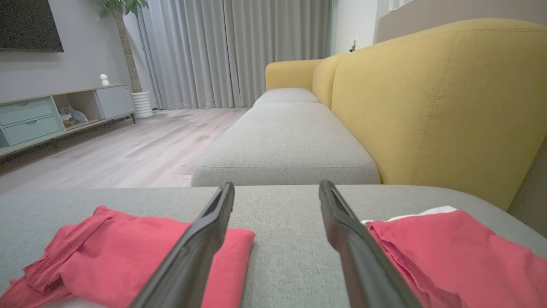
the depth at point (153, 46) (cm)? 332.9 cm.
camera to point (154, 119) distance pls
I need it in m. 2.949 m.
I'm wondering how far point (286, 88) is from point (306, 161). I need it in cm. 214.0 cm.
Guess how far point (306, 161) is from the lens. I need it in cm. 59.1 cm.
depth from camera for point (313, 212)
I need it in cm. 31.9 cm.
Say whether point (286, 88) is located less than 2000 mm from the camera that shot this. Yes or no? No.
